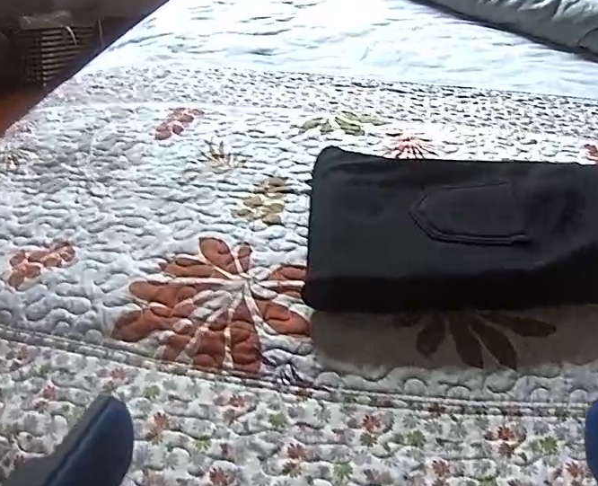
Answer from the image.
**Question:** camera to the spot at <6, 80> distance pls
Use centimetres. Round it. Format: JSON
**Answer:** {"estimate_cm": 225}

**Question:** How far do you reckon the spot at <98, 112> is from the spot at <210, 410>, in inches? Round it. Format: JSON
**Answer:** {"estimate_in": 23}

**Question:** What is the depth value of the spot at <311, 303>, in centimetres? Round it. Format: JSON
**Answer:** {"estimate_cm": 46}

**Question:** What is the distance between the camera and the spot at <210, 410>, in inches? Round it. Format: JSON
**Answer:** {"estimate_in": 16}

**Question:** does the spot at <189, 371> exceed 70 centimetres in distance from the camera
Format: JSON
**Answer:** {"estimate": false}

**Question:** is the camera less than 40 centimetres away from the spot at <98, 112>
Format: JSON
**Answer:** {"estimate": false}

